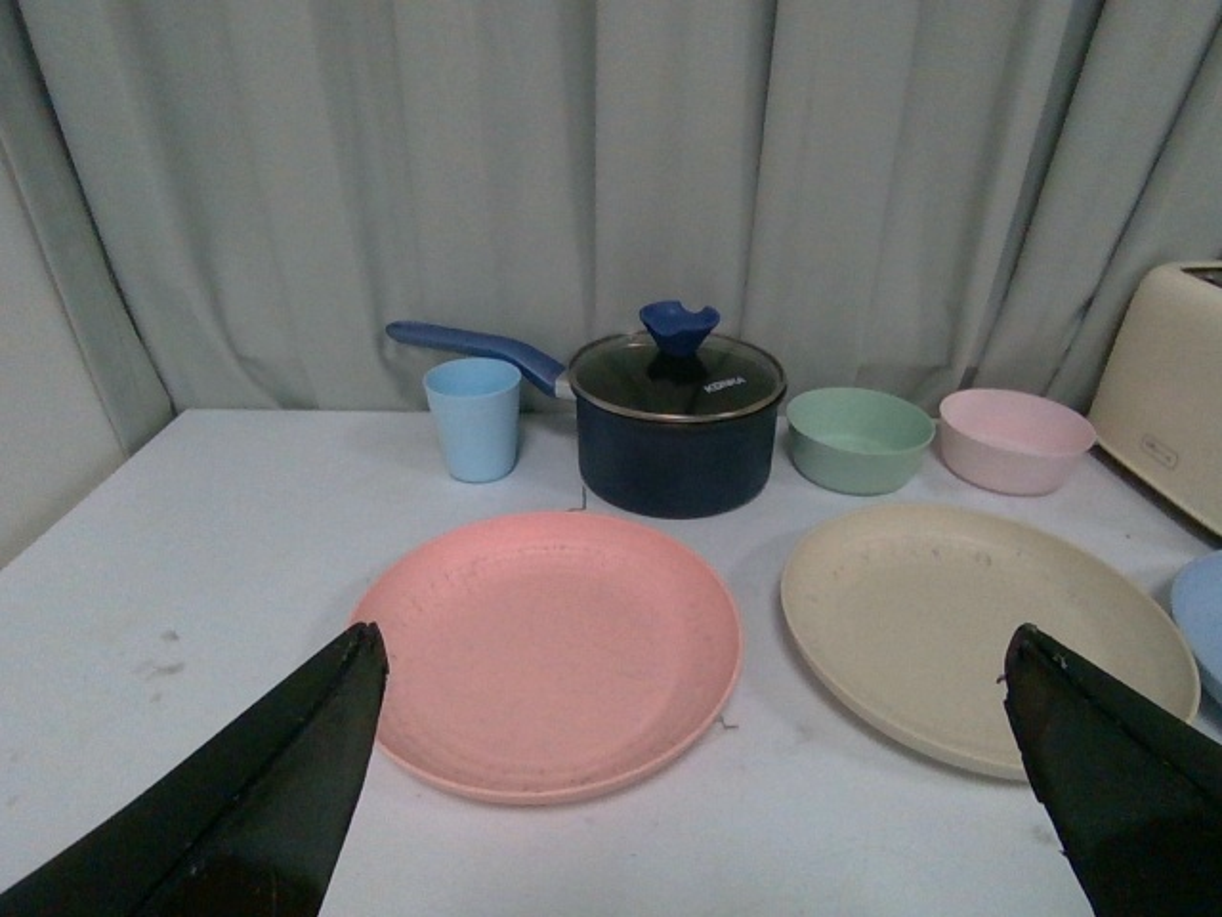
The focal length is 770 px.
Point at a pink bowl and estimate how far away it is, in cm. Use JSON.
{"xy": [995, 421], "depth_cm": 67.8}
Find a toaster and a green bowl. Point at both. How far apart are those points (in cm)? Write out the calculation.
Toaster: pixel (1156, 411), depth ≈ 59.7 cm
Green bowl: pixel (860, 428), depth ≈ 67.4 cm
Difference across the image ≈ 21.1 cm
Depth difference = 67.4 - 59.7 = 7.7 cm
Total distance = sqrt(difference across the image^2 + depth difference^2) = sqrt(21.1^2 + 7.7^2) = 22.5 cm
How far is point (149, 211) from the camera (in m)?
0.596
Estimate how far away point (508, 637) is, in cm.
46.8
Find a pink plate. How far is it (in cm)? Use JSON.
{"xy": [566, 644], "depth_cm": 46.1}
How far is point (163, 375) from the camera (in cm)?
70.4
